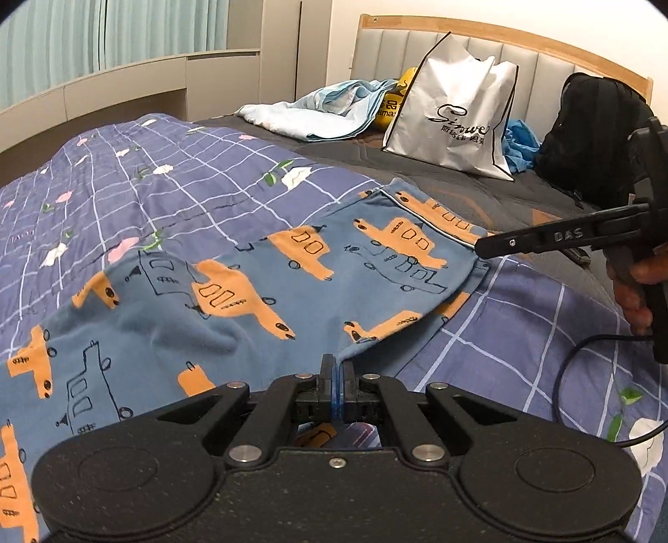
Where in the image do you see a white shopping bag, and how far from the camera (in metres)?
[455,113], 0.588 metres

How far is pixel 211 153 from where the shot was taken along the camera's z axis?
19.44 inches

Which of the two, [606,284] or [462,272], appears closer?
[462,272]

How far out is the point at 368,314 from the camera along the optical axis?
22.6 centimetres

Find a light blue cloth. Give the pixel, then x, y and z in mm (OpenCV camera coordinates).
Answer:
(317, 113), at (-67, -592, 939)

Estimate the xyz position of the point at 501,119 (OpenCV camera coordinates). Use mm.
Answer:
(419, -434, 637)

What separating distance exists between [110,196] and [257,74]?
1654mm

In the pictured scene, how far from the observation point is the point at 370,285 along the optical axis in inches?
9.88

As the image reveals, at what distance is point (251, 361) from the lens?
185 millimetres

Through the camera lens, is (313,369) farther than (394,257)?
No

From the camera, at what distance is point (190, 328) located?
0.184 metres

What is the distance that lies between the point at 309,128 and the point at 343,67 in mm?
1426

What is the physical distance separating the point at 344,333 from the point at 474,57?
1.418 m

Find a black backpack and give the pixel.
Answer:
(593, 130)

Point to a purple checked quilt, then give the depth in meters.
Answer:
[175, 196], 0.368 meters

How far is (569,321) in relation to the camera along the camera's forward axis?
0.716ft

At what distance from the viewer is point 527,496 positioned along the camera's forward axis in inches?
1.64

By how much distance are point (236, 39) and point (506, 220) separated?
83.77 inches

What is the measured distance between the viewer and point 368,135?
2.875ft

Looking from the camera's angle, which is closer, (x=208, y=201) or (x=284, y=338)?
(x=284, y=338)

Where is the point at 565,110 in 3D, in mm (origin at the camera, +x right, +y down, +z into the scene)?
(655, -510, 606)
